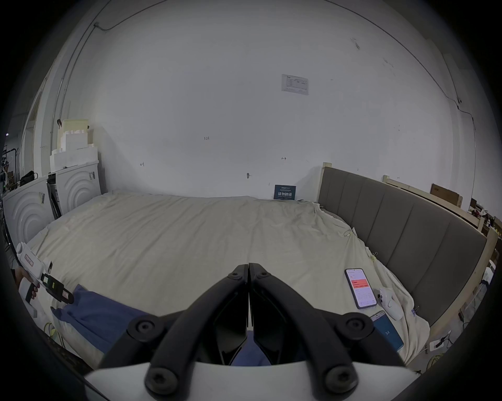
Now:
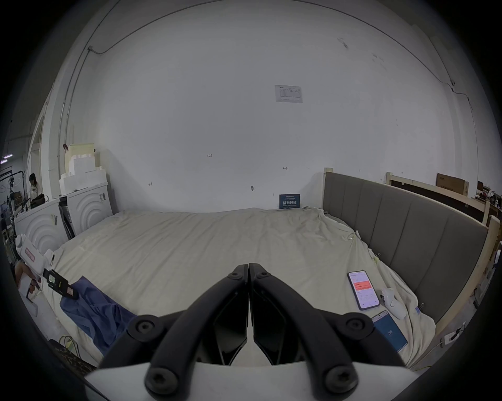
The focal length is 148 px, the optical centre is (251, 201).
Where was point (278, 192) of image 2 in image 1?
[273, 182]
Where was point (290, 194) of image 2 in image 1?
[286, 185]
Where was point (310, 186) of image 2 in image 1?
[306, 180]
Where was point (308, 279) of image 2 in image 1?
[305, 273]
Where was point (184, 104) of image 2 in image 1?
[185, 84]
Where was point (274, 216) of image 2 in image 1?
[269, 205]
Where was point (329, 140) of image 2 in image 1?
[330, 135]
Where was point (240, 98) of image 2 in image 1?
[245, 83]
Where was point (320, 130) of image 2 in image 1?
[322, 124]
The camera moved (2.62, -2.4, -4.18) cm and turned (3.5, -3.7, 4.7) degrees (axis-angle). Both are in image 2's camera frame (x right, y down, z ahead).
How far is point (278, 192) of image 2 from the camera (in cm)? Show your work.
Same point in image 1: (273, 182)
Lens distortion: small
Corrected for the turn = (273, 182) rotated by (-3.5, 3.7, -4.7) degrees = (281, 189)
Shift in x = 281 - 278 = 3 px, too small to triangulate
Depth by eye: about 120.1 cm
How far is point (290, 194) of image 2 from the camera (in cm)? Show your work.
Same point in image 1: (286, 185)
Lens distortion: small
Corrected for the turn = (286, 185) rotated by (-3.5, 3.7, -4.7) degrees = (295, 191)
Shift in x = 295 - 290 = 5 px, too small to triangulate
Depth by eye: about 120.2 cm
